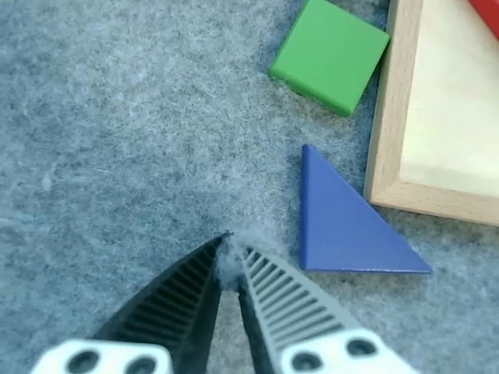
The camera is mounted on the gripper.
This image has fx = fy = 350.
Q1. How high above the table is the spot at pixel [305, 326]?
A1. ~4.9 centimetres

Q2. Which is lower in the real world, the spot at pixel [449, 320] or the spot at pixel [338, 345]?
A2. the spot at pixel [449, 320]

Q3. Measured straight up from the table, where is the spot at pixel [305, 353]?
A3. ~6.0 centimetres

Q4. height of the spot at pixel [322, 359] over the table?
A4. ~6.2 centimetres

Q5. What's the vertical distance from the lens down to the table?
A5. ~13.5 centimetres

